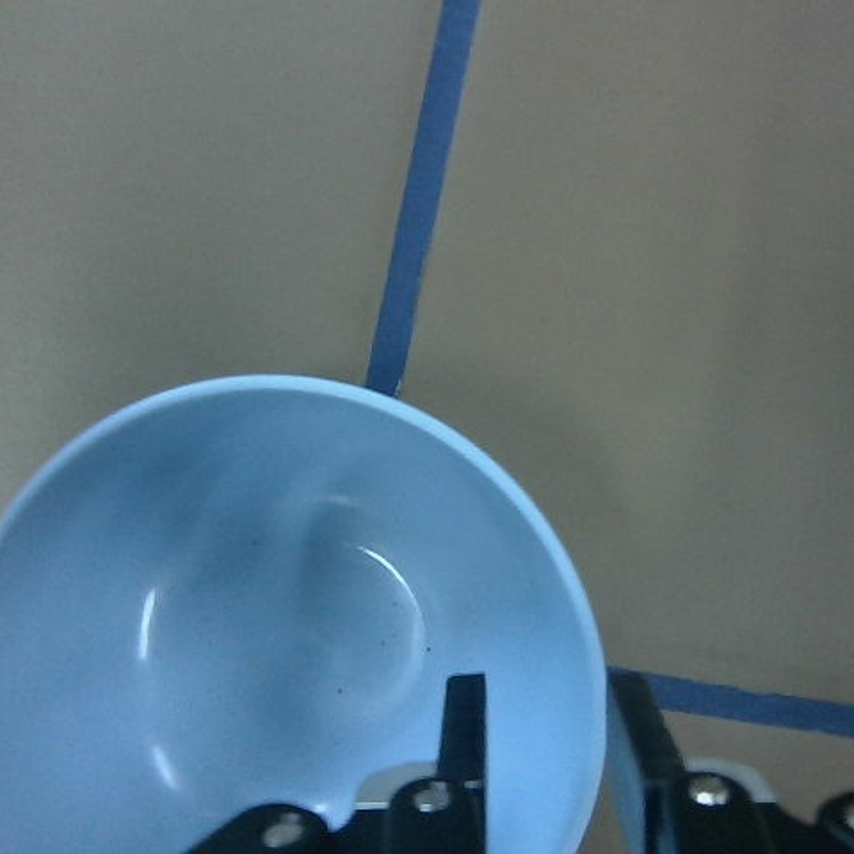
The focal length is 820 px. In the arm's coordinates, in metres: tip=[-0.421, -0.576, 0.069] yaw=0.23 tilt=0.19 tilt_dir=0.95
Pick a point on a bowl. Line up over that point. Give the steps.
Bowl: at (265, 623)
Going straight down, the gripper lands at: (508, 663)
Error right in the picture ~ -0.060 m
Error up in the picture ~ 0.010 m
Picture right, in the arm's axes = (cos(yaw), sin(yaw)) = (cos(0.23), sin(0.23)) = (0.974, 0.228)
Picture up, in the arm's axes = (-sin(yaw), cos(yaw)) = (-0.228, 0.974)
Move = error right * picture right + error up * picture up = -0.060 * (0.974, 0.228) + 0.010 * (-0.228, 0.974) = (-0.061, -0.004) m
Goal = tip + move = (-0.421, -0.576) + (-0.061, -0.004) = (-0.482, -0.580) m
Length of the move = sqrt((-0.061)**2 + (-0.004)**2) = 0.061 m
Lined up before moving (within 0.02 m)? 0.061 >= 0.02, so no
